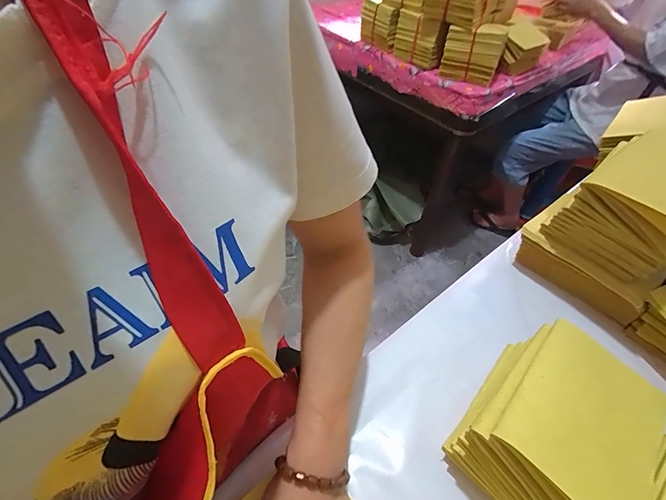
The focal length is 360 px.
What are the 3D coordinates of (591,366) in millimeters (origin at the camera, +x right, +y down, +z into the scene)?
(246, 111, 339)

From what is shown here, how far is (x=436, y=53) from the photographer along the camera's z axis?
1176 millimetres

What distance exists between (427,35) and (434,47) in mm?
47

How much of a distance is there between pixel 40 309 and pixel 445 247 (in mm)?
1779

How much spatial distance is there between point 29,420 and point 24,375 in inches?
0.67

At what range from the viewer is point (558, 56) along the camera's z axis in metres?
1.380

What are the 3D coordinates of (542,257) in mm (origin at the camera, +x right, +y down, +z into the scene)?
(299, 11, 510)

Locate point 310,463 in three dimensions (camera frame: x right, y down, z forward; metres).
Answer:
(-0.017, 0.163, 0.273)

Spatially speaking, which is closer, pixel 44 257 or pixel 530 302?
pixel 44 257

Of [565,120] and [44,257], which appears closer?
[44,257]

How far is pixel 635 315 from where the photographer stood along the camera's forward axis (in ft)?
1.449

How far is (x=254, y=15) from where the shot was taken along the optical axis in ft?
0.564

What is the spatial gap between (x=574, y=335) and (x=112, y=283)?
0.396 meters

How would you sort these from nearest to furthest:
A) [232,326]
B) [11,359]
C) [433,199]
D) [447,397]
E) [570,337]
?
1. [11,359]
2. [232,326]
3. [570,337]
4. [447,397]
5. [433,199]

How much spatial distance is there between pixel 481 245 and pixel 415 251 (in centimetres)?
35.4

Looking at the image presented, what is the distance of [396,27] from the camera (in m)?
1.252

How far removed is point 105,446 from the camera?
151 mm

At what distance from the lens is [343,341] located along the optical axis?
1.055 feet

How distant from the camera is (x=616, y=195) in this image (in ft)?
1.284

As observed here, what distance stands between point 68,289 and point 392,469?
34.2 centimetres

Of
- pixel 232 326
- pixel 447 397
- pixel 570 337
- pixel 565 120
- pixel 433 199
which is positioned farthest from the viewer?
pixel 433 199

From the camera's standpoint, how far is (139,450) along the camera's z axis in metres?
0.165

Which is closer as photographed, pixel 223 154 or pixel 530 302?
pixel 223 154
